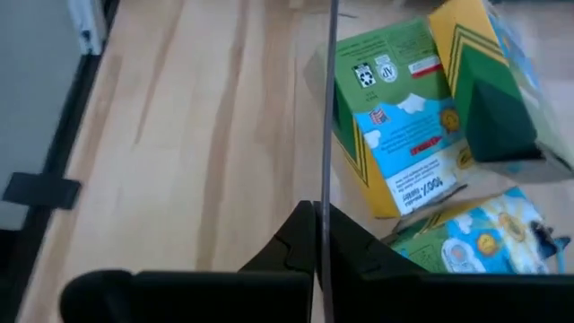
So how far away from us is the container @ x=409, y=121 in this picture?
15.8 centimeters.
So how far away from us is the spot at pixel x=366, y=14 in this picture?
32.0 centimeters.
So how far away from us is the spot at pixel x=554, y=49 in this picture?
30.4 centimeters.
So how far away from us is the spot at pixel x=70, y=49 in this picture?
30.5 centimeters.
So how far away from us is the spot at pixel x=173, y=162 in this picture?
26.4 centimeters.
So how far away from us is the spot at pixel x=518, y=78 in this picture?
14.6 centimeters.
